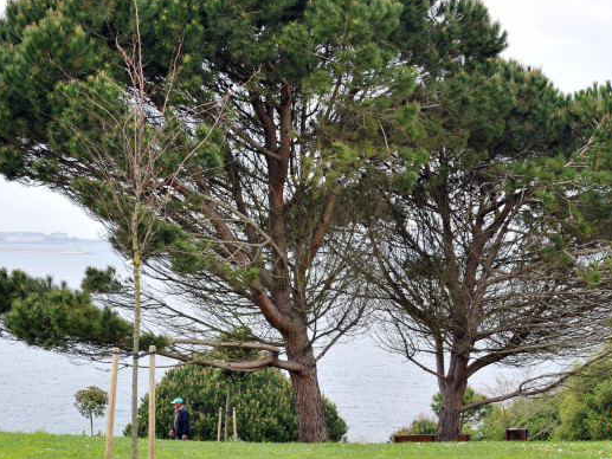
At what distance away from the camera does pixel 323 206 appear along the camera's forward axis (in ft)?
63.2

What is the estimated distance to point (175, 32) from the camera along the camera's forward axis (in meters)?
15.9

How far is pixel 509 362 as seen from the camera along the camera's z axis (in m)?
21.7

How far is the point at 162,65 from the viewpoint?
16.3 meters

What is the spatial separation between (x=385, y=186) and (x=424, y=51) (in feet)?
10.9

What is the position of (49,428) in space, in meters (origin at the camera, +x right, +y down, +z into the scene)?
(-12.66, 9.92, 41.08)

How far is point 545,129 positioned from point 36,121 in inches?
452

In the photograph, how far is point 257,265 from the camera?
59.6ft

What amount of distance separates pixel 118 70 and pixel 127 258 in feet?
14.1

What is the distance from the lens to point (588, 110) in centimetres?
1857

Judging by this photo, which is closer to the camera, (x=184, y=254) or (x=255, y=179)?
(x=184, y=254)

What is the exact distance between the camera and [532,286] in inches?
778

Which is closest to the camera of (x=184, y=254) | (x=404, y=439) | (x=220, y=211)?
(x=184, y=254)

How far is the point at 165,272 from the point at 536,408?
23.7 m

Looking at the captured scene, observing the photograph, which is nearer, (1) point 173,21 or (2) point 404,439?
(1) point 173,21

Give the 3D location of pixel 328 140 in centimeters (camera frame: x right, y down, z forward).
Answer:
(53, -204, 1835)

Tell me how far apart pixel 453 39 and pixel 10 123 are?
390 inches

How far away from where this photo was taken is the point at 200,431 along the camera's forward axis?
85.2 feet

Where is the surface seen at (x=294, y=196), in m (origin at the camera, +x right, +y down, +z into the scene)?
(-0.26, -0.77, 19.04)

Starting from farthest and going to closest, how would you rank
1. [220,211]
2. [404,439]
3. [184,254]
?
[404,439]
[220,211]
[184,254]

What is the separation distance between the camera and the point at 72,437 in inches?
627

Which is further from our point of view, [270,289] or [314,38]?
[270,289]

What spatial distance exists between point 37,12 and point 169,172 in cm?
456
